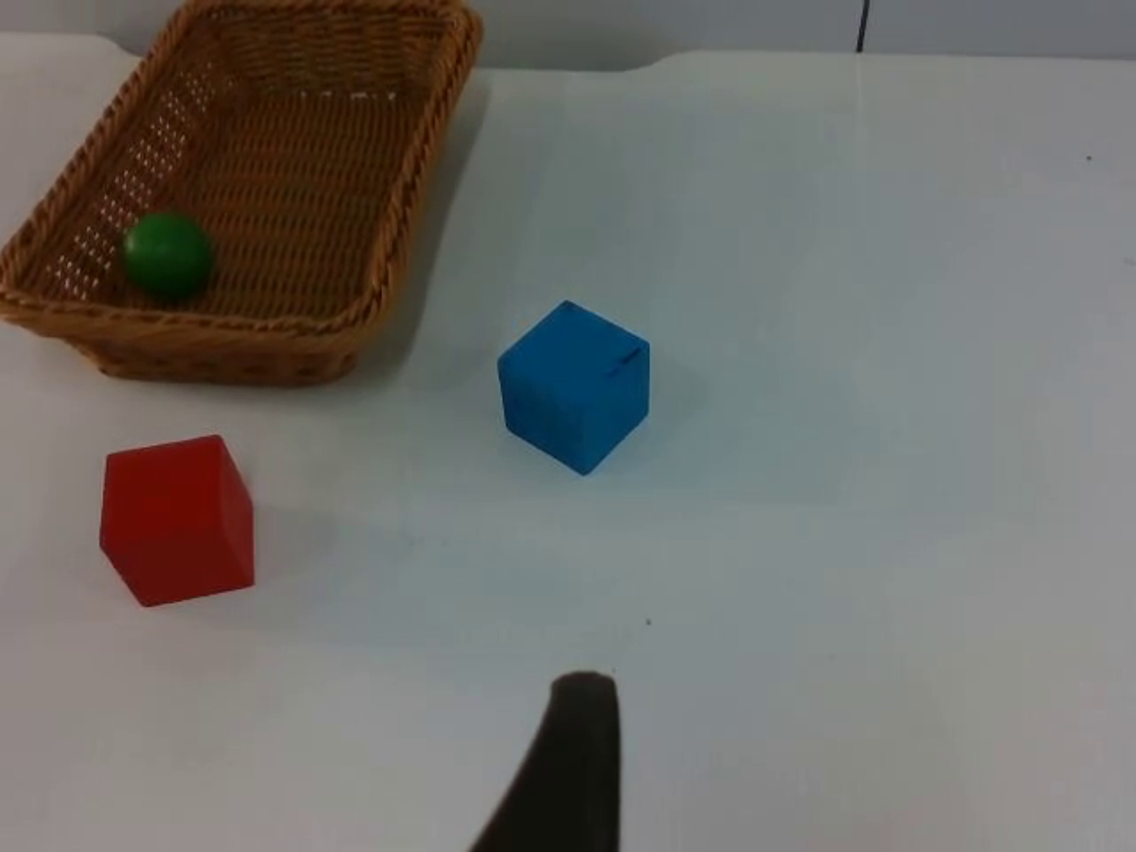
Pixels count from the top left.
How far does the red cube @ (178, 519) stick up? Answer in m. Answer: 0.052
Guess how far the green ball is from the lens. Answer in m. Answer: 0.546
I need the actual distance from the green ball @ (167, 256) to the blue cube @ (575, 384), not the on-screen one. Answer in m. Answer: 0.230
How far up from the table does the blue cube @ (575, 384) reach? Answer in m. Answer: 0.050
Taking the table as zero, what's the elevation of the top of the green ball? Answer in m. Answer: 0.052
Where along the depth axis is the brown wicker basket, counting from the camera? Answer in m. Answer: 0.663
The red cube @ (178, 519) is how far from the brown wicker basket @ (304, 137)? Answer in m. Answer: 0.322
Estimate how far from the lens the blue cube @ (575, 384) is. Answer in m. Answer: 0.465
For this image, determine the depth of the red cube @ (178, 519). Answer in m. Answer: 0.427
